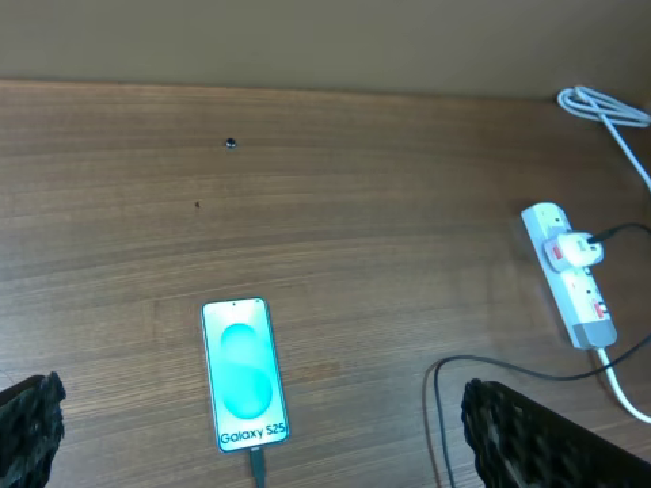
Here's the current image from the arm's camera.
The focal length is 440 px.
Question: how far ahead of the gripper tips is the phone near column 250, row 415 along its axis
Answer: ~23.9 cm

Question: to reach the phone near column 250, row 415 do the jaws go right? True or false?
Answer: false

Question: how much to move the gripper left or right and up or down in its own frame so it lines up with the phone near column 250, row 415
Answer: 2.0 cm left, 26.4 cm down

